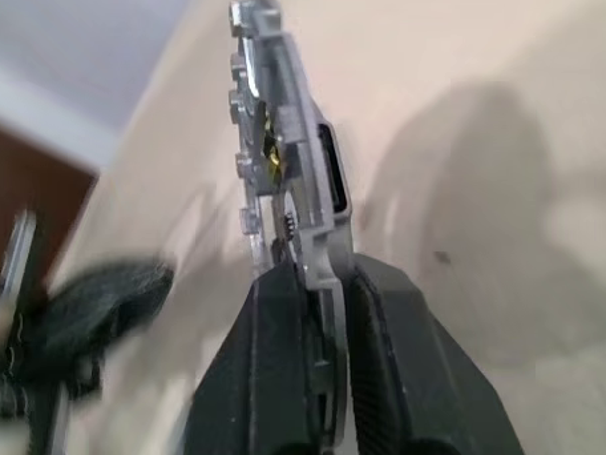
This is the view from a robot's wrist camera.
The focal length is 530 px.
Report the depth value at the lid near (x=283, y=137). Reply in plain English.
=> The range from the camera to the lid near (x=283, y=137) is 3.4 in.
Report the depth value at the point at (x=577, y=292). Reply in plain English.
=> The range from the camera to the point at (x=577, y=292) is 4.4 in.
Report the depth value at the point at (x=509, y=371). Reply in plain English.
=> The range from the camera to the point at (x=509, y=371) is 4.5 in.
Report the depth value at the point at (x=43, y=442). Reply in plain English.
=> The range from the camera to the point at (x=43, y=442) is 7.2 in.
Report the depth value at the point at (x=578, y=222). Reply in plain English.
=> The range from the camera to the point at (x=578, y=222) is 4.6 in.
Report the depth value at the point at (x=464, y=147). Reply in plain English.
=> The range from the camera to the point at (x=464, y=147) is 6.1 in.
